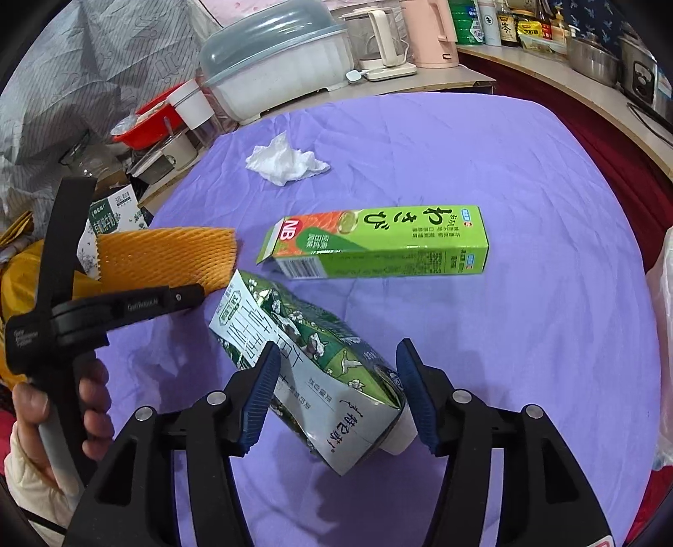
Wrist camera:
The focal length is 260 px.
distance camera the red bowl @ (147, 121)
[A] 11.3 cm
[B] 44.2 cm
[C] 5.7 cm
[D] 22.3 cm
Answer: [B]
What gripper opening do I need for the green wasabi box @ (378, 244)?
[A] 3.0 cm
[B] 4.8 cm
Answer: [B]
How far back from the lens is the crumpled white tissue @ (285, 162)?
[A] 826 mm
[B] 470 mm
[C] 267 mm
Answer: [C]
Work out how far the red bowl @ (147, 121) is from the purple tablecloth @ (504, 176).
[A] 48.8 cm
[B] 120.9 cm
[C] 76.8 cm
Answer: [C]
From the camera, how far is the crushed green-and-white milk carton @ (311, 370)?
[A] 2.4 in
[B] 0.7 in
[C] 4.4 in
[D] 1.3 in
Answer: [C]
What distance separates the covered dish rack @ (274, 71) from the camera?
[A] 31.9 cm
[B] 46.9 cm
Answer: [B]
